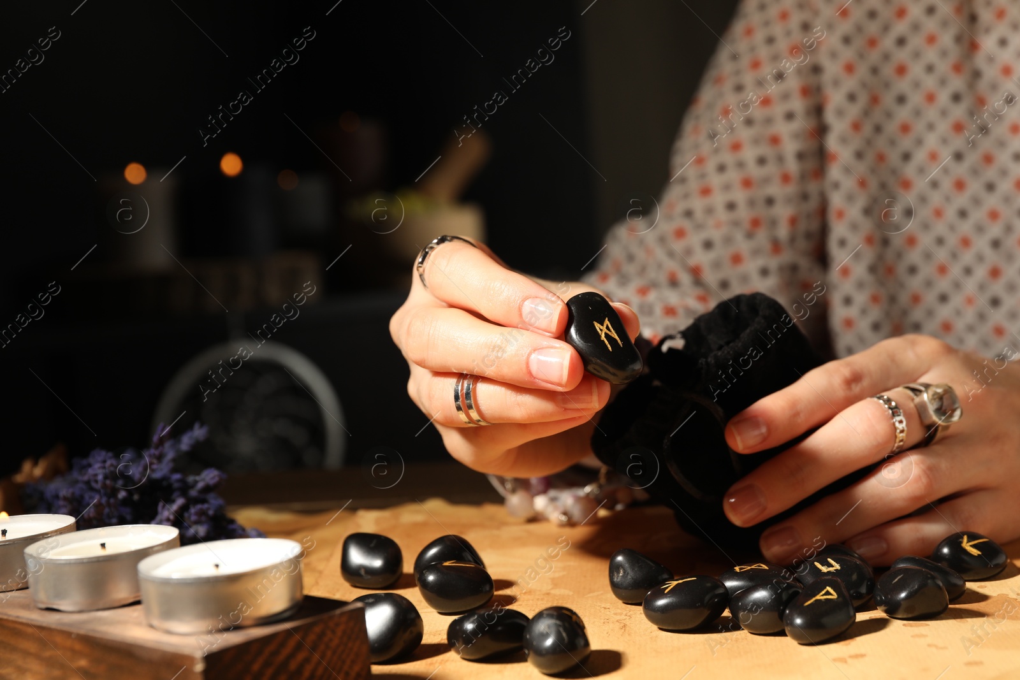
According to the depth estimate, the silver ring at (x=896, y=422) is 42 cm from the camera.
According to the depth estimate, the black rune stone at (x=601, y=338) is 38 cm from the camera.
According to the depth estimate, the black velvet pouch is 40 cm from the camera.
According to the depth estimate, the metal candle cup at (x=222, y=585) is 31 cm from the camera.
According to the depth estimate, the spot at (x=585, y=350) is 38 cm from the camera.
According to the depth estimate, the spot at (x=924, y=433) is 43 cm from the camera.
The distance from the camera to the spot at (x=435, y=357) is 43 cm.
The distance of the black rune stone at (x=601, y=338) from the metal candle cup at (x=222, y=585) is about 13 cm.
